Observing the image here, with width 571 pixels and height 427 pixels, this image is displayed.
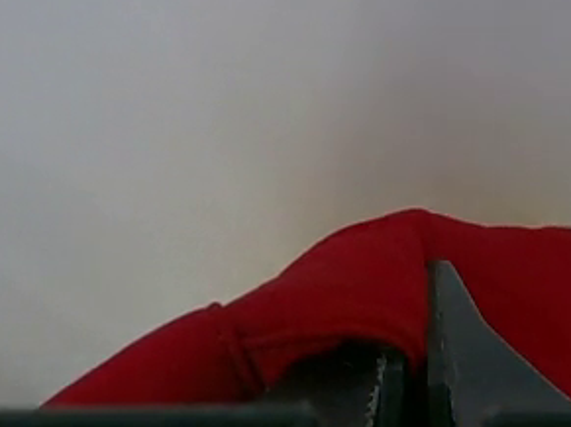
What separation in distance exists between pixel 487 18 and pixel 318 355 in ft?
1.187

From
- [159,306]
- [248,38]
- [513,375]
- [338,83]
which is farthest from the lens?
[159,306]

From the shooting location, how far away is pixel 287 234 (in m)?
0.545

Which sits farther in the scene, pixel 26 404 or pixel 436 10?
pixel 26 404

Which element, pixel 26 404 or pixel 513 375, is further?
pixel 26 404

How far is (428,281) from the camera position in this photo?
0.127 metres

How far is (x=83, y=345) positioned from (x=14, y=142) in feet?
0.716

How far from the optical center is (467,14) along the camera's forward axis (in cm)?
41.4

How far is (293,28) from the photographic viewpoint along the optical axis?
1.326 feet

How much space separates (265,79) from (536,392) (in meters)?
0.363

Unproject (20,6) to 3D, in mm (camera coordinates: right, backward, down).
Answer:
(-119, -371, -95)

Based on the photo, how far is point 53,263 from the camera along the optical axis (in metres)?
0.523

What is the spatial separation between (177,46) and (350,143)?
0.432 feet

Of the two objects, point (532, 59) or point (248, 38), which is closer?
point (248, 38)

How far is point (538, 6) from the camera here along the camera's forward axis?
41.6 centimetres

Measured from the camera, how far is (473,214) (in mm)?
570

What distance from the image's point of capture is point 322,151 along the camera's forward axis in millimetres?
484

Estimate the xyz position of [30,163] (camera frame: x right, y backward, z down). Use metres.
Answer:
(-0.137, -0.450, -0.028)

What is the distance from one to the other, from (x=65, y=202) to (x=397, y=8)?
0.743 feet

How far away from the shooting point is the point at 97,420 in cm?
3.7

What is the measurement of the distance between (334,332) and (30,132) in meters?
0.362

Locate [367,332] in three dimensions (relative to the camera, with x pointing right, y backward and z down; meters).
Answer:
(0.011, -0.103, 0.016)

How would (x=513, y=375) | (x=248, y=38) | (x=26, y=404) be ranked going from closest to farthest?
(x=513, y=375) < (x=248, y=38) < (x=26, y=404)
